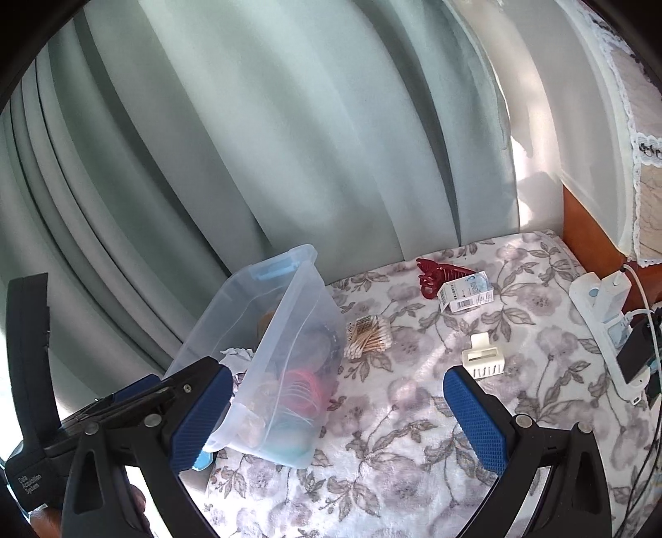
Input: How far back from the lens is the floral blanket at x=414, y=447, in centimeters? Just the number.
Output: 24.4
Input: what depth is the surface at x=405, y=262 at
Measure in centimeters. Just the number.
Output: 48.2
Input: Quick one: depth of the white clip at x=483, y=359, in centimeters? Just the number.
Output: 25.1
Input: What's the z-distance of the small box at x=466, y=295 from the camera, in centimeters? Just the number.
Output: 33.9
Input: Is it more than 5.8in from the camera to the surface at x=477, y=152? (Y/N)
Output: Y
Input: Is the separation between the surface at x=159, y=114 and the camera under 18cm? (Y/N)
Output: N
